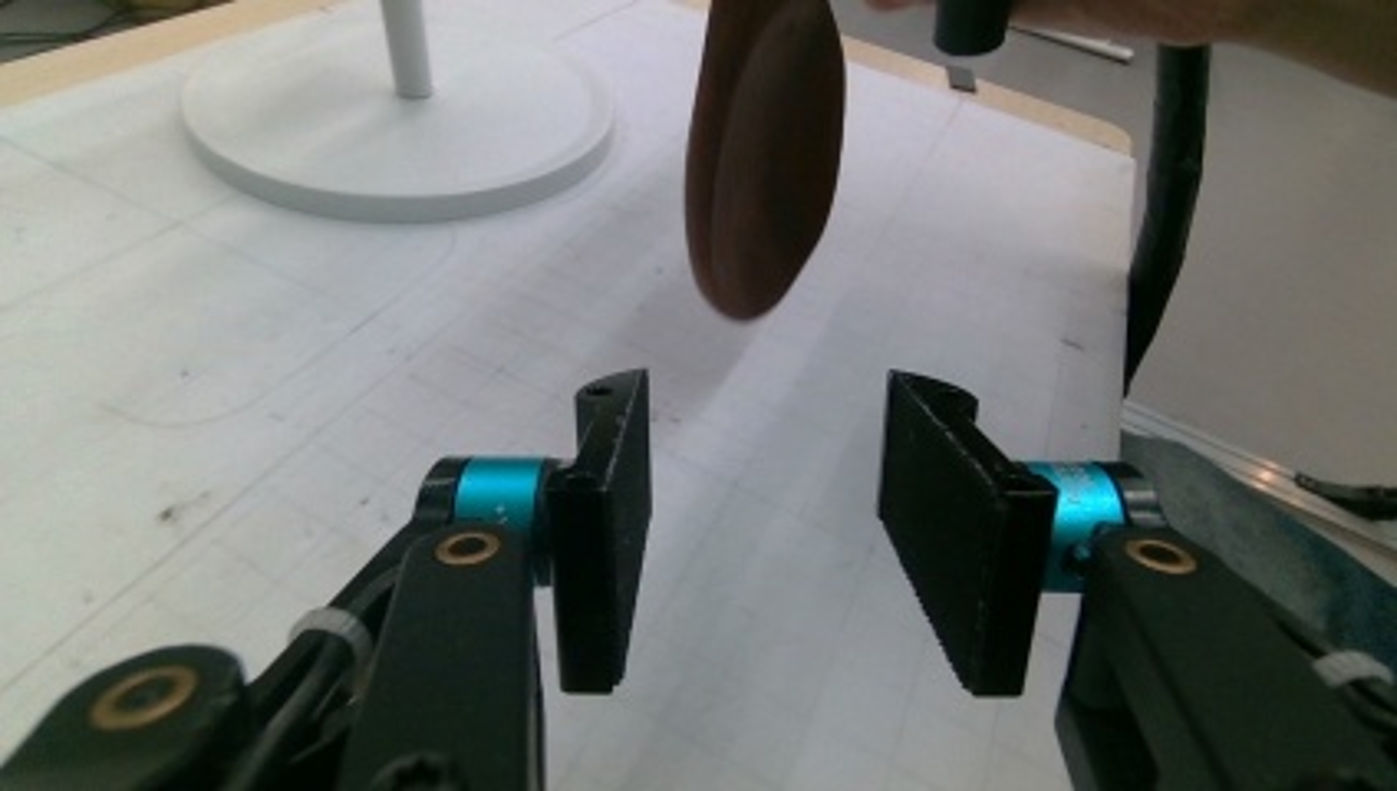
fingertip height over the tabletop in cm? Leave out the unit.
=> 10.6
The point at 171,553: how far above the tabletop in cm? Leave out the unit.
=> 0.0
